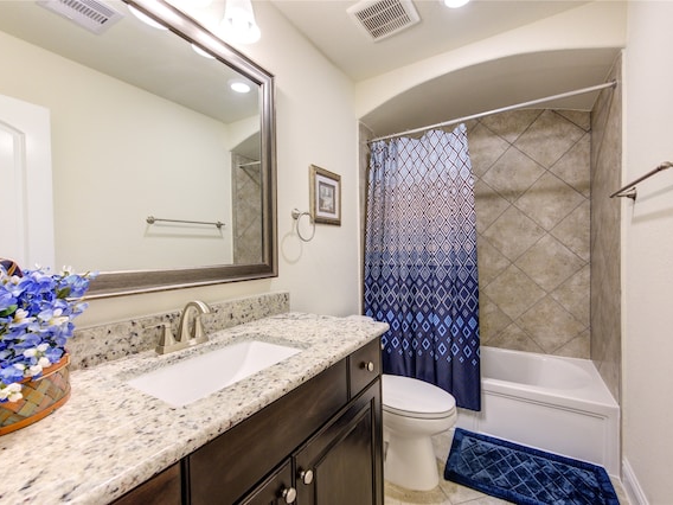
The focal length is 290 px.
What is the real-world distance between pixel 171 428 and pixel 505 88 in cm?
237

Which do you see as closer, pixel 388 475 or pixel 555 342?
pixel 388 475

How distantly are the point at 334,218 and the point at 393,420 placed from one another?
3.66 ft

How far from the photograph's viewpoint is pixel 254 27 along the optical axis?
111cm

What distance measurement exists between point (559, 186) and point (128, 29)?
2529 mm

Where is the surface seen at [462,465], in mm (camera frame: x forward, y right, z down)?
(1545, 676, 1133)

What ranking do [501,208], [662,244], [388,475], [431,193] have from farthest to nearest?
[501,208], [431,193], [388,475], [662,244]

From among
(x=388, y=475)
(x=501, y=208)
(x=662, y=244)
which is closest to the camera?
(x=662, y=244)

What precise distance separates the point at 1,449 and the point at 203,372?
0.47 meters

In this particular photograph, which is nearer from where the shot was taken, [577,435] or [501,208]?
[577,435]

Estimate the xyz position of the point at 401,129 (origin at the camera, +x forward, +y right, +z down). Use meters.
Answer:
(2.38, 0.53, -1.00)

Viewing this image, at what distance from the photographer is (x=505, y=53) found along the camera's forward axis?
5.14 ft

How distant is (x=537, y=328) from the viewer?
2.13m

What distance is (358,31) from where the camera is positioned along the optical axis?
1.56m

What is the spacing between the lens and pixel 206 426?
51 cm

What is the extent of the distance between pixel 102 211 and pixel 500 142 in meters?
2.49

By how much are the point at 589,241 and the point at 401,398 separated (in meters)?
1.72

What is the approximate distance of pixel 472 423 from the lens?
1802 millimetres

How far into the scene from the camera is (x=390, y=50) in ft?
5.61

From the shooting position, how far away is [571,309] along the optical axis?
79.9 inches

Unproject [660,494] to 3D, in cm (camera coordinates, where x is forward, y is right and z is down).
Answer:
(103, 118, 88)

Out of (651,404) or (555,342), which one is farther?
(555,342)

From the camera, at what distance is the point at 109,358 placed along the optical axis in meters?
0.83
